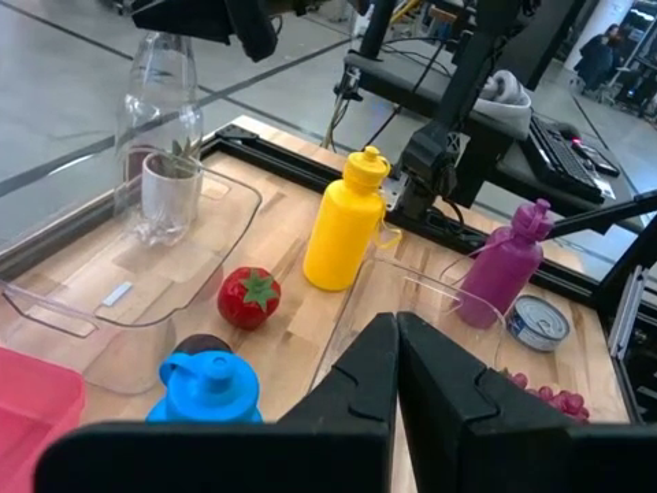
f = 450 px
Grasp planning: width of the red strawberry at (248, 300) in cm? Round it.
about 7 cm
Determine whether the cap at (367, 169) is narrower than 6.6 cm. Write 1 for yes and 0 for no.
1
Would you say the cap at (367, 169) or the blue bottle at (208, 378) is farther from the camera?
the cap
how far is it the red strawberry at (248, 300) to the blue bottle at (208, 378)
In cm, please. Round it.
about 25 cm
